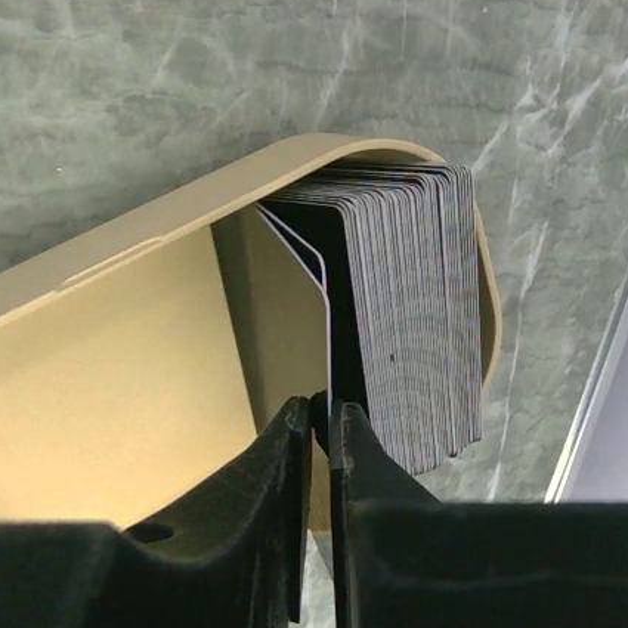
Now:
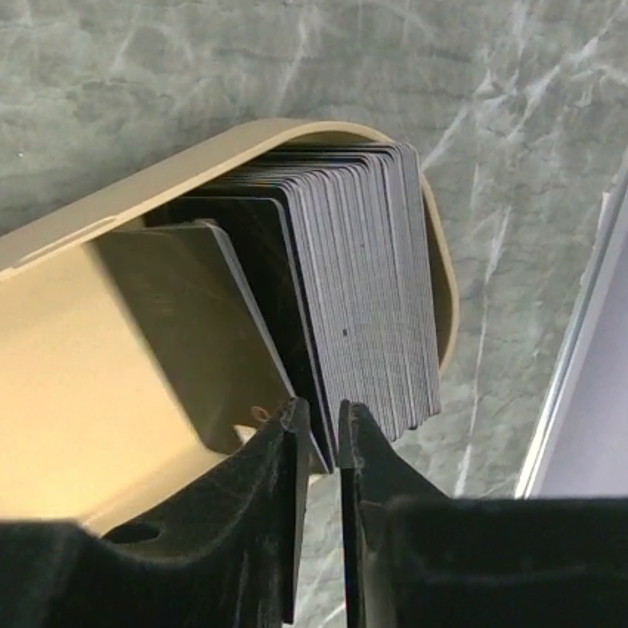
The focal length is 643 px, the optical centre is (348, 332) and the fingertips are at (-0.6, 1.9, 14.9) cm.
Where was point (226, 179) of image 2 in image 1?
[277, 197]
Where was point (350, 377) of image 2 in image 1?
[395, 404]
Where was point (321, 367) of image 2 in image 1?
[367, 393]
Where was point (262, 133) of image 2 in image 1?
[310, 150]
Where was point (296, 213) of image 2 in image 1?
[350, 234]
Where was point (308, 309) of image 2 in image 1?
[357, 333]
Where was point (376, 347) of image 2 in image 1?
[421, 374]
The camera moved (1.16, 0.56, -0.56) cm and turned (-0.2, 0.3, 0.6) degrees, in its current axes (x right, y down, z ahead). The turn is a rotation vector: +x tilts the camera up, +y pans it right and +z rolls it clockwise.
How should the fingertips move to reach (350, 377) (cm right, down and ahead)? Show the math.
Match in image 1: (395, 404)
Lens distortion: small
With the camera's turn undone = (395, 404) rotated by (0.2, -0.3, -0.6) degrees = (392, 401)
Parallax in x = 392 - 350 = 42 px
Pixels from centre = 392 - 348 = 44 px
Depth = (focal length * move right - pixels from centre * move ahead) / parallax = (643 * 1.16 - 44 * (-0.56)) / 42 = (745.88 - (-24.64)) / 42 = 770.52 / 42 = 18.3 cm
Right of the camera = (x - centre x) * depth / focal length = (350 - 348) * 18.3 / 643 = 0.1 cm
Down from the camera = (y - centre y) * depth / focal length = (377 - 332) * 18.3 / 643 = 1.3 cm
From the fingertips = (right, down, depth) - fingertips = (0.1, 1.3, 18.3) - (-0.6, 1.9, 14.9) = (0.7, -0.6, 3.4) cm
Between the fingers? no
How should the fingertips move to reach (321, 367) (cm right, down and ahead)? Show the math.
Match in image 1: (367, 393)
Lens distortion: small
With the camera's turn undone = (367, 393) rotated by (0.2, -0.3, -0.6) degrees = (364, 391)
Parallax in x = 364 - 321 = 43 px
Pixels from centre = 364 - 348 = 16 px
Depth = (focal length * move right - pixels from centre * move ahead) / parallax = (643 * 1.16 - 16 * (-0.56)) / 43 = (745.88 - (-8.96)) / 43 = 754.84 / 43 = 17.6 cm
Right of the camera = (x - centre x) * depth / focal length = (321 - 348) * 17.6 / 643 = -0.7 cm
Down from the camera = (y - centre y) * depth / focal length = (367 - 332) * 17.6 / 643 = 1.0 cm
From the fingertips = (right, down, depth) - fingertips = (-0.7, 1.0, 17.6) - (-0.6, 1.9, 14.9) = (-0.1, -0.9, 2.7) cm
Between the fingers? no
